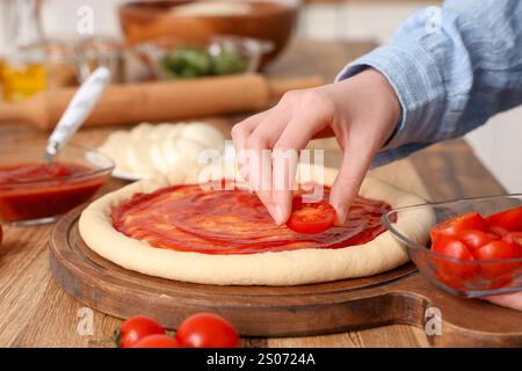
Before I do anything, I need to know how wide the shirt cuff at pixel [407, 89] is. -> About 8.6 cm, judging by the image.
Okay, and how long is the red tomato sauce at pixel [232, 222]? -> That's around 21.9 cm.
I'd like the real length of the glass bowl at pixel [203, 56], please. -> I'd put the glass bowl at pixel [203, 56] at 17.2 cm.
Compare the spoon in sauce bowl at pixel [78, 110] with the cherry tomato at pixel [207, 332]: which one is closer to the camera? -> The cherry tomato, I think.
